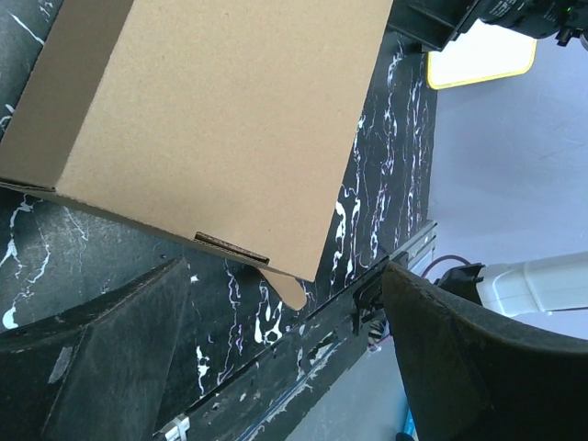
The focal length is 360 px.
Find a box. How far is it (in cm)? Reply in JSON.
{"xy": [220, 119], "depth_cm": 16.3}
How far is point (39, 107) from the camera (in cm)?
13.9
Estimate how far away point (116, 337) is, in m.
0.09
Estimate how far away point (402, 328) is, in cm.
11.9
